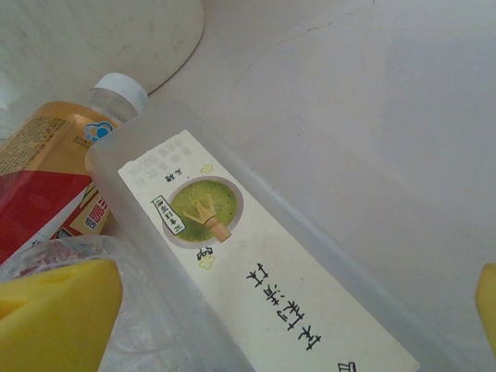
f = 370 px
1. Report the distance the amber bottle near x=46, y=168 lies ahead of the fingertips along the gripper's heading. [cm] Return JSON.
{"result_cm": 7.1}
2. From where this photo was taken, how far away is the matcha label near x=251, y=271? [cm] Return JSON.
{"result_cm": 11.2}
3. Which side of the fingers is the amber bottle near x=46, y=168 on, and how far over? [cm] Return JSON. Use signs: + is right.
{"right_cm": -11.4}
4. Sideways adjustment for the matcha label near x=251, y=271? [cm] Return JSON. Positive means right.
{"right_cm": -1.5}
